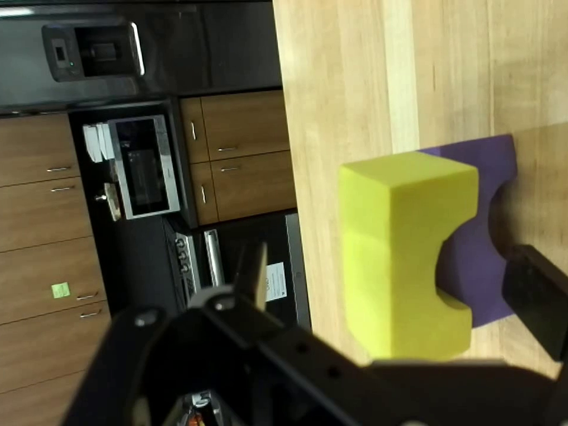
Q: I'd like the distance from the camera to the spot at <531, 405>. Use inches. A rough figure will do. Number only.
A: 3
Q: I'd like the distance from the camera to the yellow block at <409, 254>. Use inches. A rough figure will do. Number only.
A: 6
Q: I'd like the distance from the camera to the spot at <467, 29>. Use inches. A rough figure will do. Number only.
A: 8
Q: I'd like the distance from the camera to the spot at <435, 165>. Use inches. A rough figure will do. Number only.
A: 6
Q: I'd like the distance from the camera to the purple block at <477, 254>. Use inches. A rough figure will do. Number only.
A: 7
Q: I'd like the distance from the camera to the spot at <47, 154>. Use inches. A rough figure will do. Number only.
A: 94
